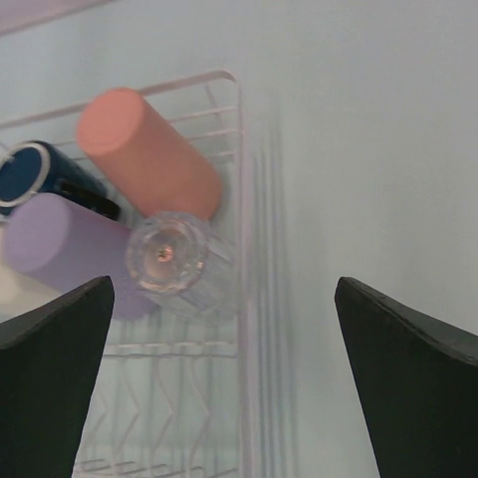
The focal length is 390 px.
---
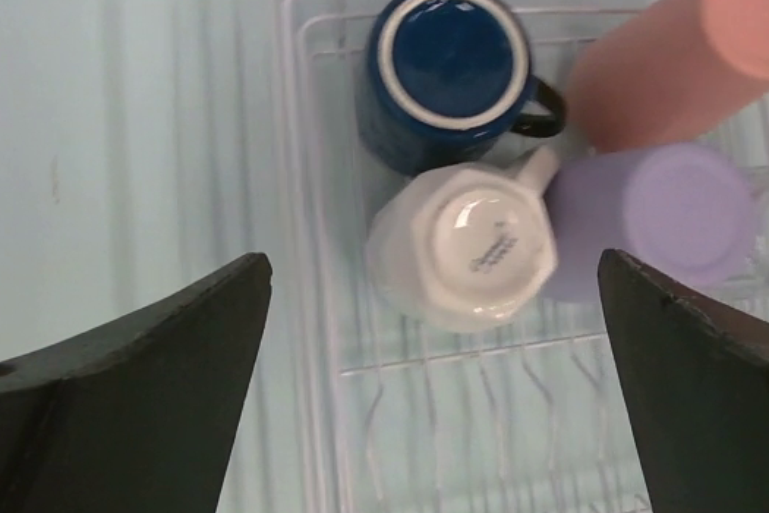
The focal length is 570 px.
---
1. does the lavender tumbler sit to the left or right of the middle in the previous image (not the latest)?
Left.
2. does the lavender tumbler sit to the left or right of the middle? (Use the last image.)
Right.
